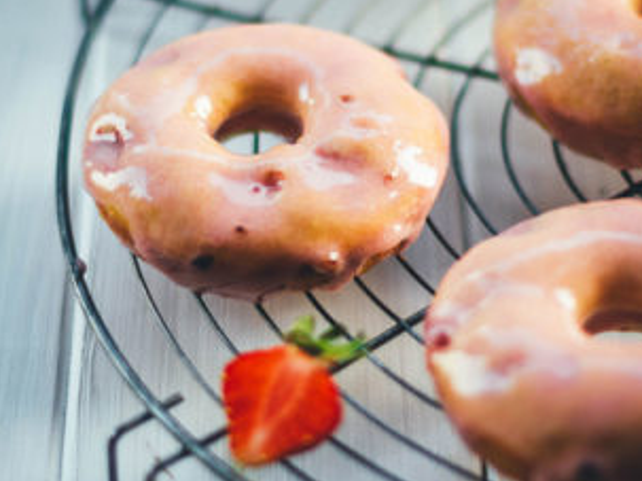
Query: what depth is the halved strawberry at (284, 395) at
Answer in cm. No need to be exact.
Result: 36 cm
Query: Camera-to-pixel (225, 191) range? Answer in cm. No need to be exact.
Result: 37 cm
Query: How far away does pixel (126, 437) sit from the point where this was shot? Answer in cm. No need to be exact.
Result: 38 cm
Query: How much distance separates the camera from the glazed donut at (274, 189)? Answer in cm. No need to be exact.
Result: 37 cm
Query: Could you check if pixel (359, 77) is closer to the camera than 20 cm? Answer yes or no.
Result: no
